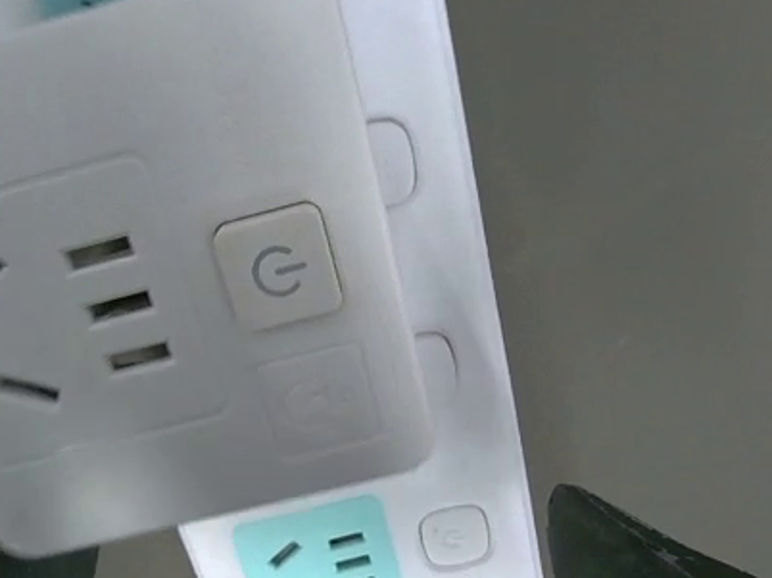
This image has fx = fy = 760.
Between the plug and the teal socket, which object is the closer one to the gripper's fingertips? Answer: teal socket
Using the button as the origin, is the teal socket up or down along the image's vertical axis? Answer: down
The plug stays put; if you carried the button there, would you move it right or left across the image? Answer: left
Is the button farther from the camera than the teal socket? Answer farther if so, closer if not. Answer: closer
